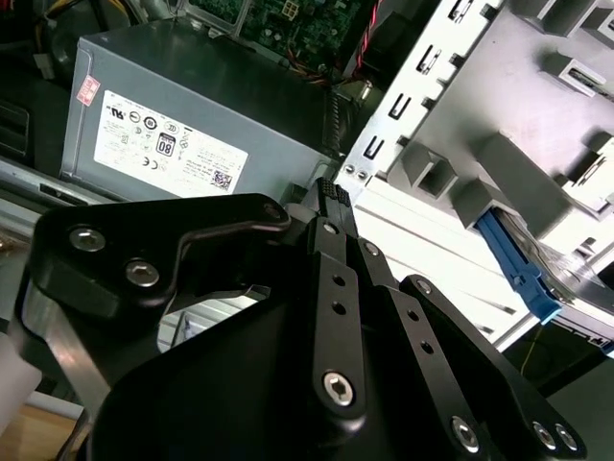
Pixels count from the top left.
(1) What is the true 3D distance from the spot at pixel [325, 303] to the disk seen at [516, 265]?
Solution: The straight-line distance between the spot at pixel [325, 303] and the disk seen at [516, 265] is 254 millimetres.
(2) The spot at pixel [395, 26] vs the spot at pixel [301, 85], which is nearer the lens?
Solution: Between the spot at pixel [395, 26] and the spot at pixel [301, 85], the one that comes first in depth is the spot at pixel [395, 26].
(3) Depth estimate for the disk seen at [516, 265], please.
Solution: By my estimate, the disk seen at [516, 265] is 284 millimetres from the camera.
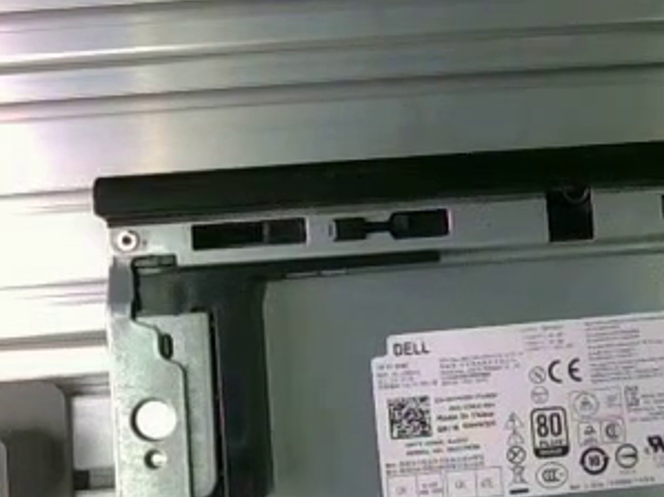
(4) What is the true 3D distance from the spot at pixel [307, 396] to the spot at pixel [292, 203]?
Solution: The straight-line distance between the spot at pixel [307, 396] and the spot at pixel [292, 203] is 47 millimetres.
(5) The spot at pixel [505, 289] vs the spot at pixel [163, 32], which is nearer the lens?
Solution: Between the spot at pixel [505, 289] and the spot at pixel [163, 32], the one that comes first in depth is the spot at pixel [505, 289].
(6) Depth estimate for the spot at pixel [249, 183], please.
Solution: By my estimate, the spot at pixel [249, 183] is 209 millimetres from the camera.
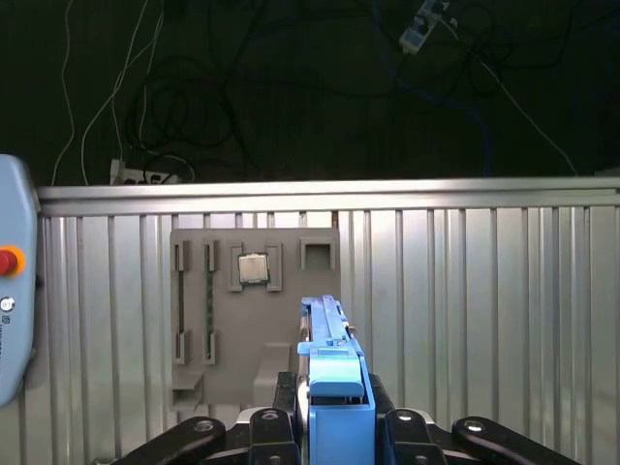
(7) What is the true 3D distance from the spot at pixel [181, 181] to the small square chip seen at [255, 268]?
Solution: The straight-line distance between the spot at pixel [181, 181] and the small square chip seen at [255, 268] is 952 millimetres.
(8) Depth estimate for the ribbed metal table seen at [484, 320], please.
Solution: By my estimate, the ribbed metal table seen at [484, 320] is 478 millimetres from the camera.
